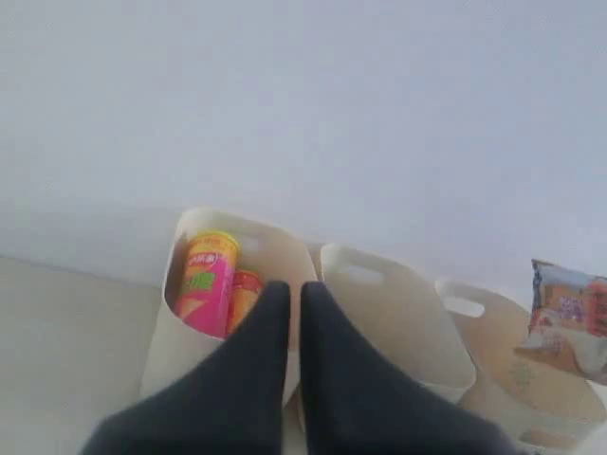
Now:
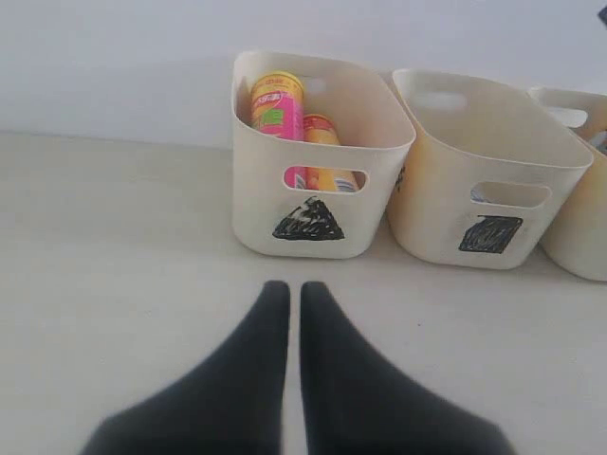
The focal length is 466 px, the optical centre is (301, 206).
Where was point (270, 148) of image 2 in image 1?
[190, 338]
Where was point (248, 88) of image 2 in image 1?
[187, 241]
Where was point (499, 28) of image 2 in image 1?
[416, 227]
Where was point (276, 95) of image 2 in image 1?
[211, 256]
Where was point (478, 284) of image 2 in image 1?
out of view
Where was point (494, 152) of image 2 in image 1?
[401, 332]
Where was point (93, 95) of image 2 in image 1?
[32, 220]
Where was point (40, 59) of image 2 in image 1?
out of view
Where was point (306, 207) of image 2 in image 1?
hidden
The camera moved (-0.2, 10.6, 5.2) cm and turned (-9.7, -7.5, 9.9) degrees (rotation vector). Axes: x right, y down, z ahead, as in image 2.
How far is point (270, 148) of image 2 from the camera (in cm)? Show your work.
Match in image 1: (190, 338)
Lens distortion: small
Corrected for the turn = (190, 338) rotated by (9.7, 7.5, -9.9) degrees = (272, 265)
Parallax in y = 265 - 148 = 117 px
Pixels from centre = 265 - 206 = 59 px
Depth = (focal length * move down - pixels from centre * move ahead) / parallax = (466 * 10.6 - 59 * 5.2) / 117 = (4939.6 - 306.8) / 117 = 4632.8 / 117 = 39.6 cm
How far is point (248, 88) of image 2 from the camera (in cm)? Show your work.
Match in image 1: (187, 241)
Lens distortion: small
Corrected for the turn = (187, 241) rotated by (9.7, 7.5, -9.9) degrees = (251, 176)
Parallax in y = 176 - 88 = 88 px
Pixels from centre = 176 - 206 = -30 px
Depth = (focal length * move down - pixels from centre * move ahead) / parallax = (466 * 10.6 - (-30) * 5.2) / 88 = (4939.6 - (-156)) / 88 = 5095.6 / 88 = 57.9 cm
